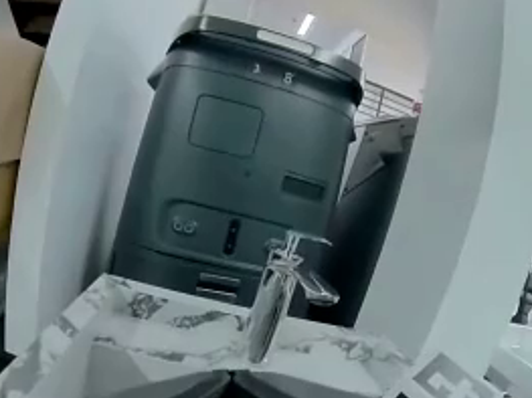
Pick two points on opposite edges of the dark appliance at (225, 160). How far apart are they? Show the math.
Physical size ≈ 51.9 cm
Edges: (140, 141), (341, 186)
Size in the image = sqrt((341 - 140)^2 + (186 - 141)^2) = 206 px
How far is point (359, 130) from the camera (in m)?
1.103
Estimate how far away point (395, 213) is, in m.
0.657
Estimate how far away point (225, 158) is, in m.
0.696
